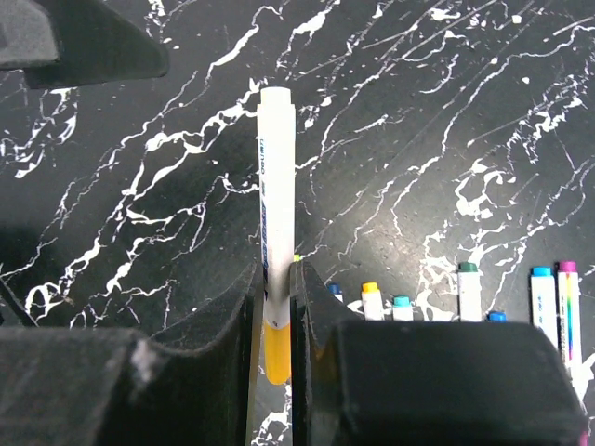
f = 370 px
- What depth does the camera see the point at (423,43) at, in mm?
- About 280 millimeters.
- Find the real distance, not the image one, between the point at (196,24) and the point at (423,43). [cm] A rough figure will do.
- Approximately 19 centimeters.
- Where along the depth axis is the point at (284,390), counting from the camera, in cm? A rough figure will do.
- It's 27 centimeters away.
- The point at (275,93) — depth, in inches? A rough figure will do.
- I'd say 5 inches.
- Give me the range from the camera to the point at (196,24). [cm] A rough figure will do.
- 31 centimeters.
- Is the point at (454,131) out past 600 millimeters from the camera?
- No
